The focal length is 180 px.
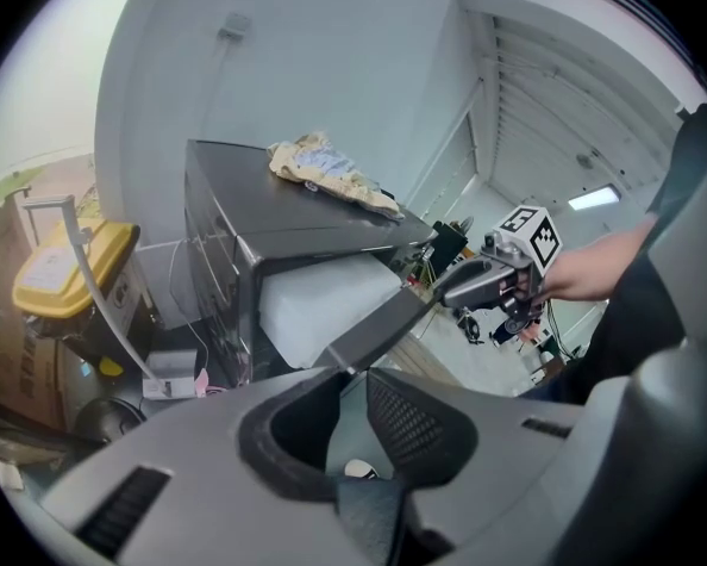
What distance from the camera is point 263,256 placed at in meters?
0.119

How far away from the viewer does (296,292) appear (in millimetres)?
151

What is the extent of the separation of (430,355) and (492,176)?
5416 mm

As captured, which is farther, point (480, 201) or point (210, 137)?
point (480, 201)

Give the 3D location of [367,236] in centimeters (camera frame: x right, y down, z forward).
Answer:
(1.8, -6.2, 23.4)

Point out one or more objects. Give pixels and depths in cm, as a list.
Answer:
- panel (392,318): 15.1 cm

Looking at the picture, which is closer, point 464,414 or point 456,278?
point 464,414

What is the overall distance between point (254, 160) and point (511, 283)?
19.33 inches

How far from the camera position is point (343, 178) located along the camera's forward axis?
29.2cm

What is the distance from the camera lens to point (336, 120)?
707 millimetres

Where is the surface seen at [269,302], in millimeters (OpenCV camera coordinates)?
(-75, 17, 151)

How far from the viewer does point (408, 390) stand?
0.243 feet

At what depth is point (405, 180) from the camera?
161.1 centimetres

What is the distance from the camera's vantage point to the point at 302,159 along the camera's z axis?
12.17 inches

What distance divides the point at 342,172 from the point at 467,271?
0.275 m

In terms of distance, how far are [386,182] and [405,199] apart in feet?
1.950

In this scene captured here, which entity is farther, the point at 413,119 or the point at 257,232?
the point at 413,119

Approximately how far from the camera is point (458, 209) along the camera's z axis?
4.652 meters
